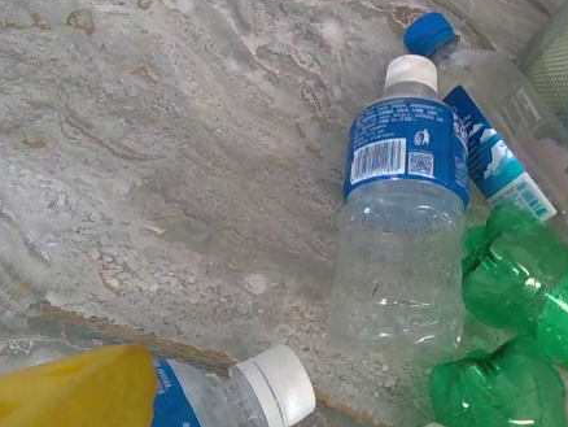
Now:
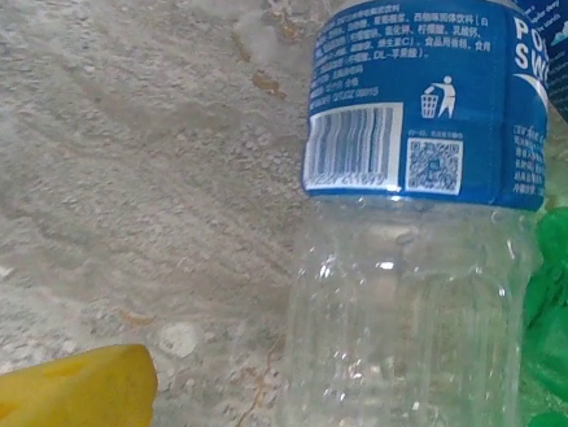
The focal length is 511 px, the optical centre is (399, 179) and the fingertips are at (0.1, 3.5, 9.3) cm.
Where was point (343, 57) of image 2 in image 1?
[375, 122]
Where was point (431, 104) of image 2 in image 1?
[418, 139]
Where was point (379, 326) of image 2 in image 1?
[394, 238]
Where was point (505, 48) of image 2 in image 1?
[449, 122]
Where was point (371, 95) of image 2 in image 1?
[390, 135]
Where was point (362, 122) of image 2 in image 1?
[386, 147]
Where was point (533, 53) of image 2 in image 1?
[461, 128]
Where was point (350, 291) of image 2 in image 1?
[379, 223]
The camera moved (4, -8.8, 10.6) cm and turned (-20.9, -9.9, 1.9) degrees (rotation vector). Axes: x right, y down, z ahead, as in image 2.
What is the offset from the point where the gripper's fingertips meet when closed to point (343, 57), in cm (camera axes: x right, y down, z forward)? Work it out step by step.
Match in image 1: (375, 122)
Lens distortion: small
Without the rotation = (375, 122) rotated by (20.9, 9.9, -1.9) degrees = (462, -87)
Parallax in y = -87 - 57 = -144 px
Pixels from centre = -87 - 179 = -266 px
Depth = (focal length * move down - pixels from centre * move ahead) / parallax = (511 * (-8.8) - (-266) * 10.6) / (-144) = (-4496.8 - (-2819.6)) / (-144) = -1677.2 / (-144) = 11.6 cm
Right of the camera = (x - centre x) * depth / focal length = (343 - 399) * 11.6 / 511 = -1.3 cm
Down from the camera = (y - centre y) * depth / focal length = (57 - 179) * 11.6 / 511 = -2.8 cm
Offset = (right, down, depth) - fingertips = (-1.3, -2.8, 11.6) - (0.1, 3.5, 9.3) = (-1.4, -6.3, 2.3) cm
Would closing now pinch that exact spot? no
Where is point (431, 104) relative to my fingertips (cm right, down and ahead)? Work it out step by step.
Match in image 1: (418, 139)
Lens distortion: small
Without the rotation = (418, 139) rotated by (20.9, 9.9, -1.9) degrees = (511, -70)
Parallax in y = -70 - 104 = -174 px
Pixels from centre = -70 - 179 = -249 px
Depth = (focal length * move down - pixels from centre * move ahead) / parallax = (511 * (-8.8) - (-249) * 10.6) / (-174) = (-4496.8 - (-2639.4)) / (-174) = -1857.4 / (-174) = 10.7 cm
Right of the camera = (x - centre x) * depth / focal length = (431 - 399) * 10.7 / 511 = 0.7 cm
Down from the camera = (y - centre y) * depth / focal length = (104 - 179) * 10.7 / 511 = -1.6 cm
Offset = (right, down, depth) - fingertips = (0.7, -1.6, 10.7) - (0.1, 3.5, 9.3) = (0.6, -5.1, 1.4) cm
Would closing now pinch that exact spot? no
